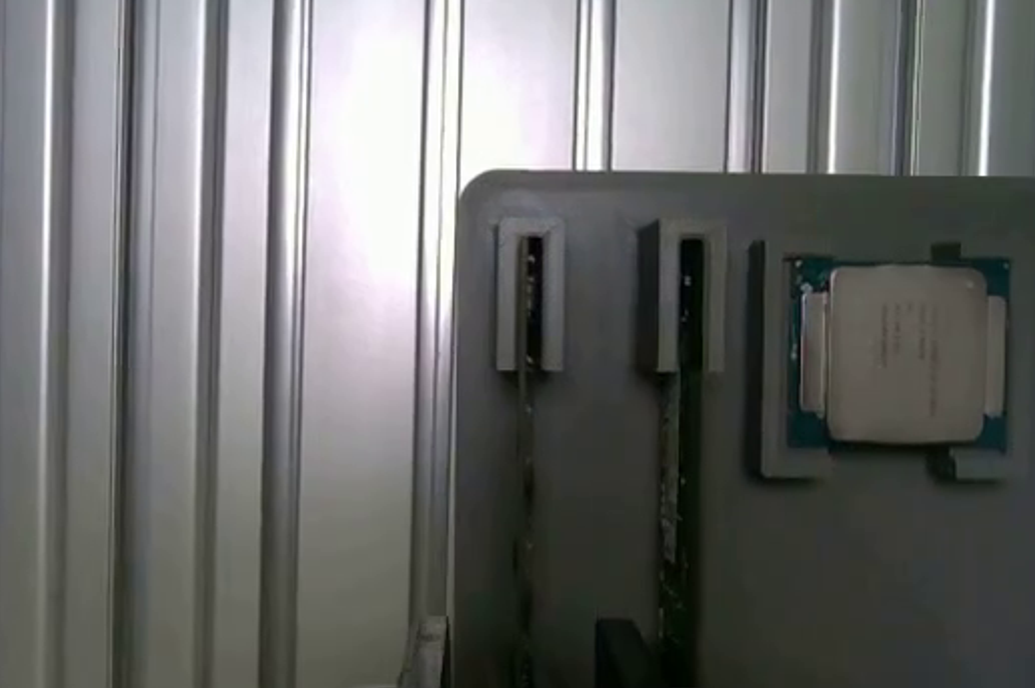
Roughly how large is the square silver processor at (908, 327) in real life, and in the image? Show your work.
Physical size ≈ 4.2 cm
Endpoints: (908, 266), (908, 442)
Apparent size = 442 - 266 = 176 px
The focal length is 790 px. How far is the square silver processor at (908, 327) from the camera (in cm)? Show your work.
Depth = focal length * physical size / apparent size = 790 * 4.2 / 176 = 18.9 cm
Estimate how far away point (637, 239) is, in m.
0.199
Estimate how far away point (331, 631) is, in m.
0.207
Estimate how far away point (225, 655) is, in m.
0.207
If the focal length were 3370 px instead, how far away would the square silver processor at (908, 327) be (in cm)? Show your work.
Depth = focal length * physical size / apparent size = 3370 * 4.2 / 176 = 80.4 cm
